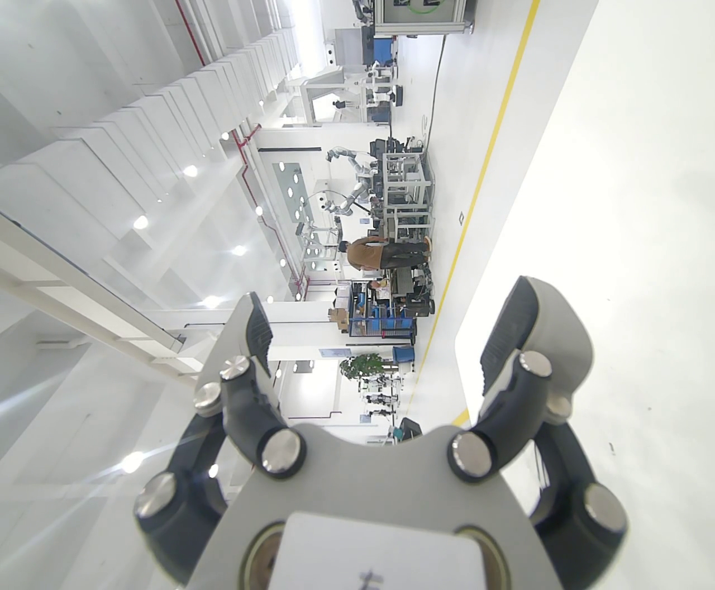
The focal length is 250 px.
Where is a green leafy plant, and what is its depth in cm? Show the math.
Location: (363, 365)
Endpoints: (341, 370), (382, 361)
Size in pixels = sqrt((382 - 341)^2 + (370 - 361)^2) = 42 px
Real size ≈ 106.6 cm
Depth = focal length * real size / size in pixels = 250 * 106.6 / 42 = 634.5 cm
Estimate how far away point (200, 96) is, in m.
3.809
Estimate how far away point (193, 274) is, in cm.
471.3
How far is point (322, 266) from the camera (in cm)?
725.8
